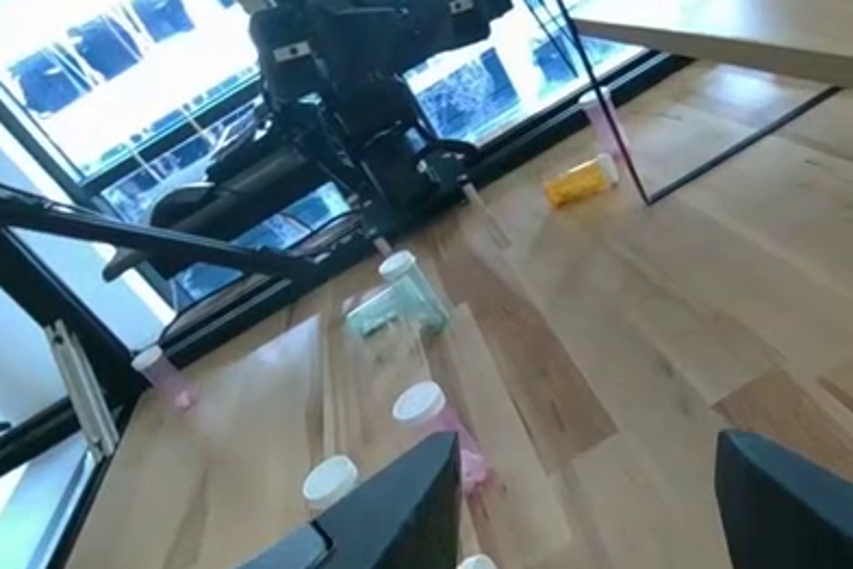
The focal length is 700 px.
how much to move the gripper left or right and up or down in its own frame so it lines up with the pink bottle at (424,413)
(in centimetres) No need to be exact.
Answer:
left by 6cm, then down by 10cm
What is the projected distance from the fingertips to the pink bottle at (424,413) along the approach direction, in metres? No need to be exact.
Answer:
about 0.21m
